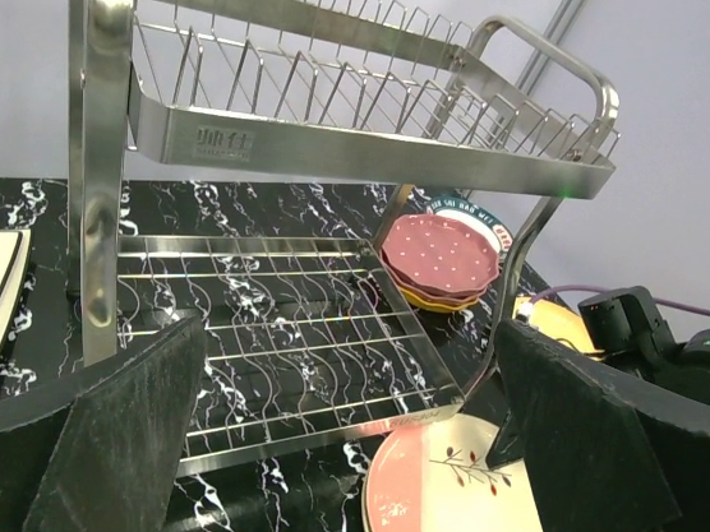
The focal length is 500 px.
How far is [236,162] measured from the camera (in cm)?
25.0

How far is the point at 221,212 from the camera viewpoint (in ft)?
2.573

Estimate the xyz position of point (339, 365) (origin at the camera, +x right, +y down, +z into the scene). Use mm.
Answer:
(-20, 127, 634)

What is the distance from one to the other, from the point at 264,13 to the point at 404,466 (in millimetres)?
477

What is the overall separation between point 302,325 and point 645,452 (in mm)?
602

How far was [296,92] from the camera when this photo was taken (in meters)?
0.792

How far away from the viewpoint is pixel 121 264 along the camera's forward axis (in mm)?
633

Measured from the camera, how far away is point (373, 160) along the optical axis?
0.283 metres

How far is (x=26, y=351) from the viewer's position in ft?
1.654

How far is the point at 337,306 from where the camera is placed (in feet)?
2.347

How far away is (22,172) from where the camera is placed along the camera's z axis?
26.95 inches

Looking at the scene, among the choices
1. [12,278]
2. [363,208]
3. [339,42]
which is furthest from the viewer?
[363,208]

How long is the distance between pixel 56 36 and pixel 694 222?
0.938 m

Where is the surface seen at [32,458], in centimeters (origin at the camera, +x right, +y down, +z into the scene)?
(-4.4, 2.7, 6.8)

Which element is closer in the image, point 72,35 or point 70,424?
point 70,424

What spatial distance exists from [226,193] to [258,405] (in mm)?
403

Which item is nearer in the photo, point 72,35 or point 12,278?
point 72,35

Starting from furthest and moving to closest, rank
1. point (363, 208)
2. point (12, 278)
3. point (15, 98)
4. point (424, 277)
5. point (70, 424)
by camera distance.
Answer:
point (363, 208)
point (424, 277)
point (15, 98)
point (12, 278)
point (70, 424)

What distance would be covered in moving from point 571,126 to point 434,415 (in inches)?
13.44

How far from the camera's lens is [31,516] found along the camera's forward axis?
68 mm

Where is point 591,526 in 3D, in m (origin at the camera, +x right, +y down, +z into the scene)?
(0.044, 0.049, 0.091)

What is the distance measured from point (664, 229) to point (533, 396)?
847mm

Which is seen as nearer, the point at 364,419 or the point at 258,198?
the point at 364,419
